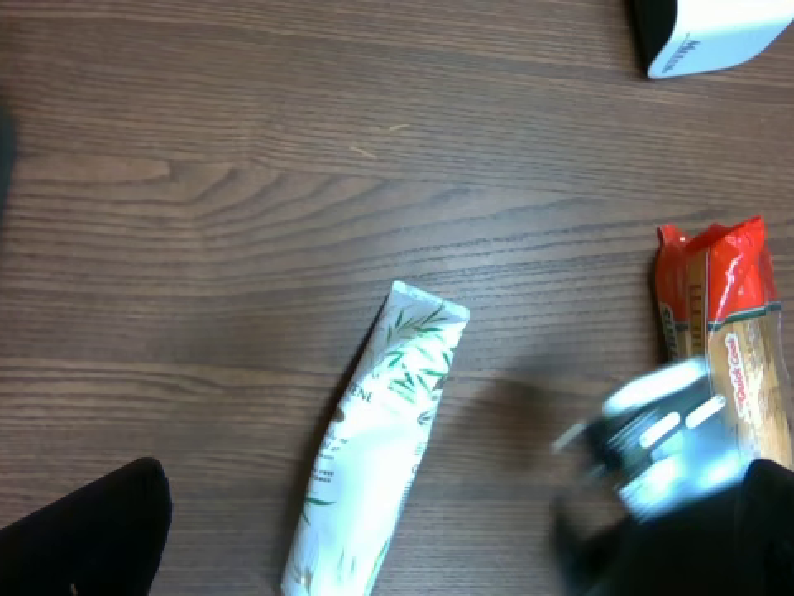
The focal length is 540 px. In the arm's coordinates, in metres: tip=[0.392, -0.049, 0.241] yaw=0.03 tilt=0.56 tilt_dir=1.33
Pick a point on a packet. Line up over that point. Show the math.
Packet: at (374, 441)
Spot straight below the gripper: (383, 390)
Offset right in the image ≈ -0.005 m
Offset up in the image ≈ -0.027 m
Image right, in the arm's axes = (cos(yaw), sin(yaw)) = (cos(0.03), sin(0.03)) = (1.000, 0.030)
Image up, in the arm's axes = (-sin(yaw), cos(yaw)) = (-0.030, 1.000)
Move = offset right × image right + offset up × image up = -0.005 × (1.000, 0.030) + (-0.027) × (-0.030, 1.000) = (-0.004, -0.027) m
Target = tip + move = (0.392, -0.049) + (-0.004, -0.027) = (0.388, -0.076) m
Distance to move = √((-0.004)² + (-0.027)²) = 0.027 m
Lined up before the move (within 0.02 m)? 0.027 ≥ 0.02, so no
